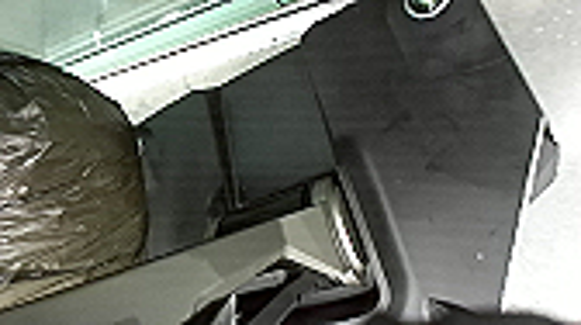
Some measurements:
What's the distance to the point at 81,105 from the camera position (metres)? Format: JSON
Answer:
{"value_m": 0.320}
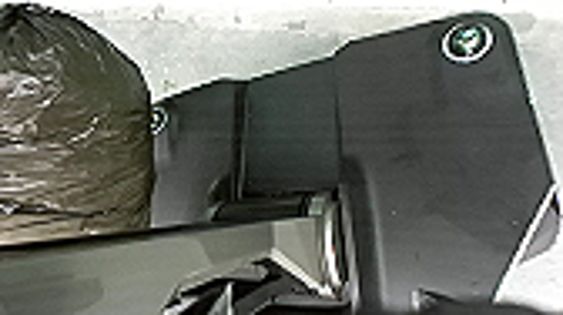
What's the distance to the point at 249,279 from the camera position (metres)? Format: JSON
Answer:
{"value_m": 0.284}
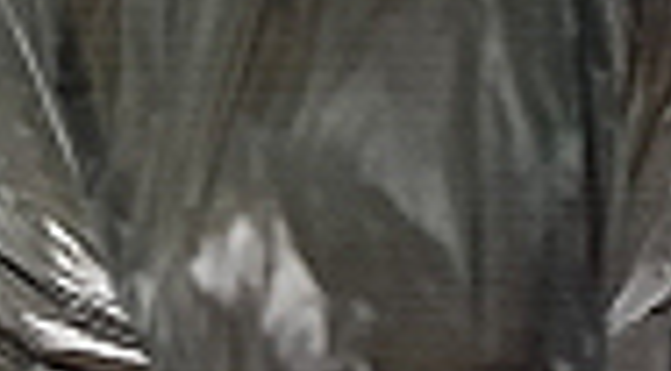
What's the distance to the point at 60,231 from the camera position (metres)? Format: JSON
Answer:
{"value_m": 0.133}
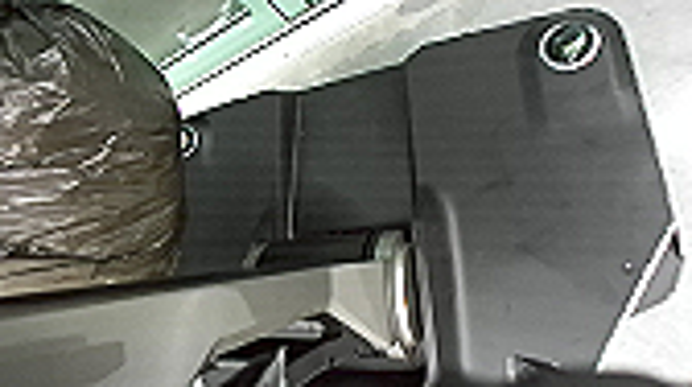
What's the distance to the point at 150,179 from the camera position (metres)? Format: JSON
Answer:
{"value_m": 0.300}
